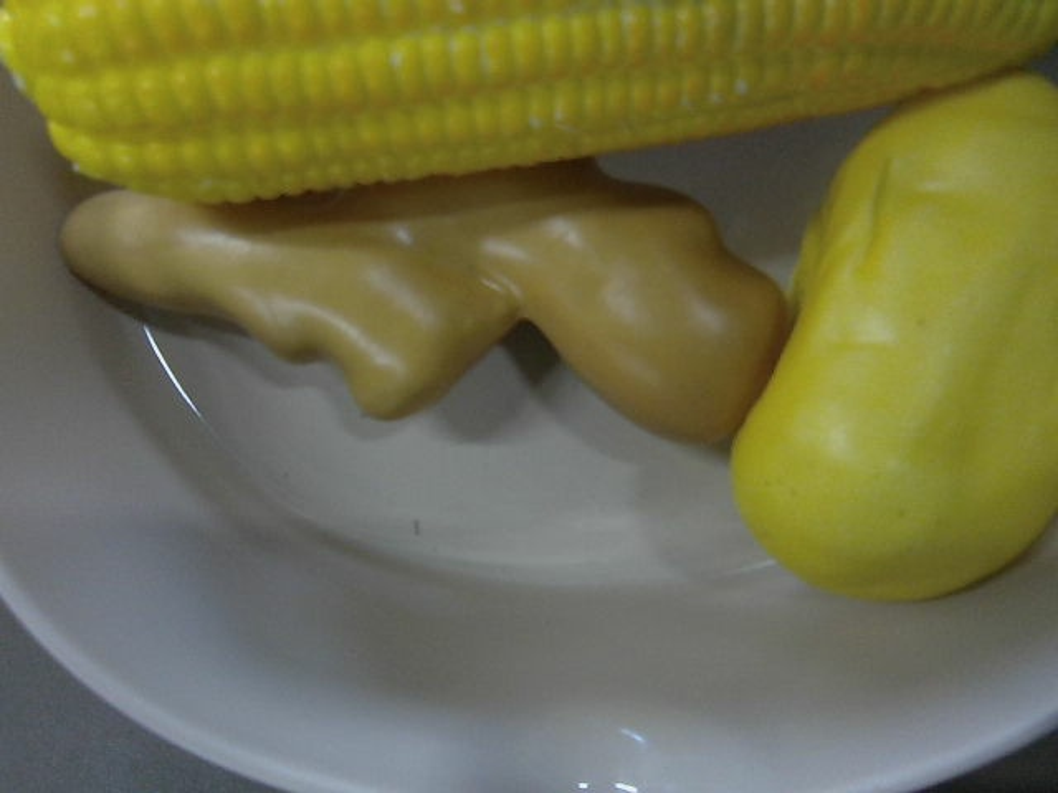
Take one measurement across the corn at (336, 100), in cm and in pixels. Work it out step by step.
Real size ≈ 12.9 cm
Edge pixels: (33, 100), (891, 100)
Size in pixels = 891 − 33 = 858 px
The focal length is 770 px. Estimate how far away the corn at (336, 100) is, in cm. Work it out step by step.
Depth = focal length × real size / size in pixels = 770 × 12.9 / 858 = 11.6 cm
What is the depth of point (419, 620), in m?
0.146
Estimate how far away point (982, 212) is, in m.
0.111
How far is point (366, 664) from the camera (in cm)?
13.5
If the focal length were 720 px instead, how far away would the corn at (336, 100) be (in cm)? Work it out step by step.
Depth = focal length × real size / size in pixels = 720 × 12.9 / 858 = 10.8 cm
